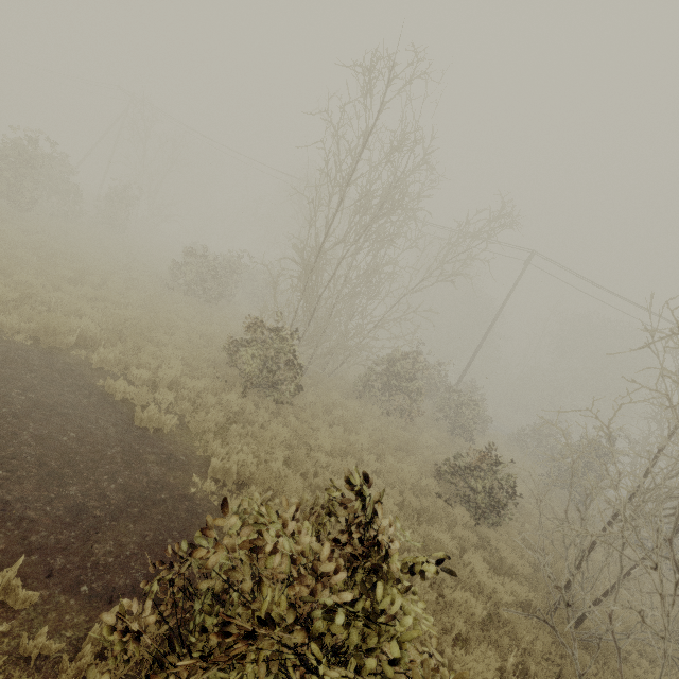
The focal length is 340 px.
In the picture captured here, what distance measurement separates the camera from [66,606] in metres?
3.44

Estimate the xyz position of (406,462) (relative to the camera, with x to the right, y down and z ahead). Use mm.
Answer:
(2167, 3942, 10922)

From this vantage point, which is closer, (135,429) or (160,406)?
(135,429)

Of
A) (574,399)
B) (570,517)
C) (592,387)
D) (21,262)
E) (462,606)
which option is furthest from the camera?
(574,399)

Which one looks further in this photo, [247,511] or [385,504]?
[385,504]

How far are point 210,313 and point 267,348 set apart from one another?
756cm

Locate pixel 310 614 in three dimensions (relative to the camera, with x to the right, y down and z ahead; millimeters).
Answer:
(-156, 1476, 1820)

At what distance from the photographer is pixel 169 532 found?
189 inches

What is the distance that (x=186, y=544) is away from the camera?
120 inches

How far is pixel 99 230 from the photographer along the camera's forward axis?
899 inches

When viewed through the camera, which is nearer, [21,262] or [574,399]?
[21,262]

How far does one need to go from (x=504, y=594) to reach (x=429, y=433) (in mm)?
9378

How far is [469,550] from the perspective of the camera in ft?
25.8

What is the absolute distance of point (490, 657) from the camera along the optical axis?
208 inches

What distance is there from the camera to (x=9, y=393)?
19.0 feet

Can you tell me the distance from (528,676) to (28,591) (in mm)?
6908

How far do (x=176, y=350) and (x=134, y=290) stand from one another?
19.3 ft

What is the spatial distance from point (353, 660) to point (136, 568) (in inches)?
133

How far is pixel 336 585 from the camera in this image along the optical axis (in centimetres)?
262

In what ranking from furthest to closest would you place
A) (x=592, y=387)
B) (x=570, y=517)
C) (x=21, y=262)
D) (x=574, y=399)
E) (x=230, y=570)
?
(x=574, y=399) → (x=592, y=387) → (x=570, y=517) → (x=21, y=262) → (x=230, y=570)

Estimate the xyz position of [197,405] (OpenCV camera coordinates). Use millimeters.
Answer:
(-3549, 1662, 8508)

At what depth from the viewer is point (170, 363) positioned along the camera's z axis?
885 cm
